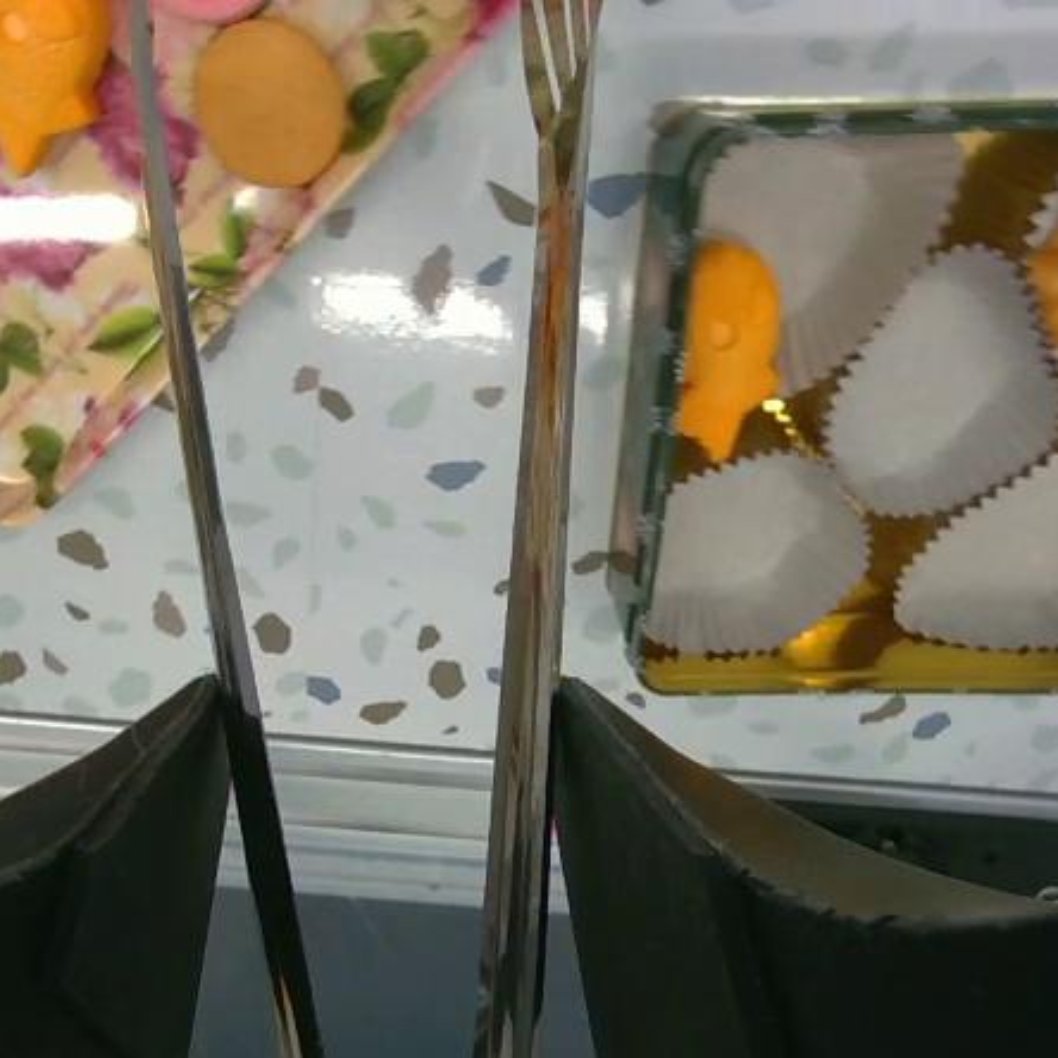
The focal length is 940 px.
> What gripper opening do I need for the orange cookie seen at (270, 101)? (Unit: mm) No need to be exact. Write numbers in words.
forty-three millimetres
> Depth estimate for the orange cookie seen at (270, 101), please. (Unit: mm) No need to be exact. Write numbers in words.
two hundred fifty-six millimetres
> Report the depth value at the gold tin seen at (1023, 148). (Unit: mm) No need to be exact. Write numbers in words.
two hundred thirty-six millimetres
